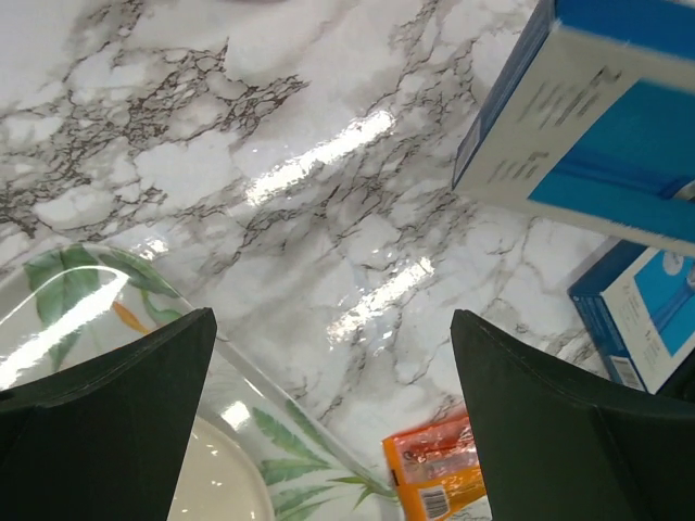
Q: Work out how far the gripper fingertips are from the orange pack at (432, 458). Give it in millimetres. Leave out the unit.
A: 218
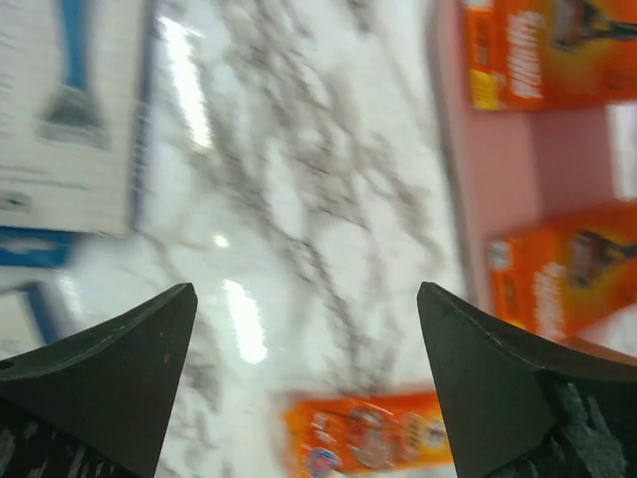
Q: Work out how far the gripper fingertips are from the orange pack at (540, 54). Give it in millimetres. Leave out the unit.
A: 285
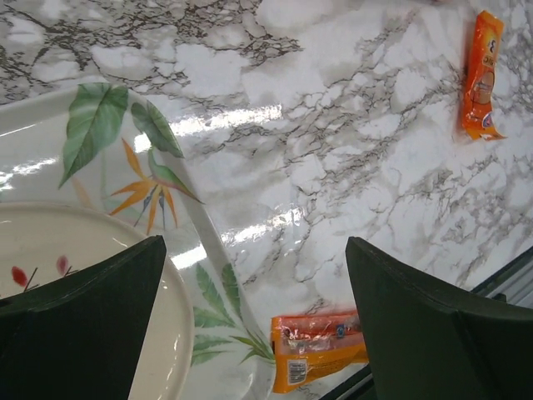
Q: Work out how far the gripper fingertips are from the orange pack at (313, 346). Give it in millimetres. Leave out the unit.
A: 222
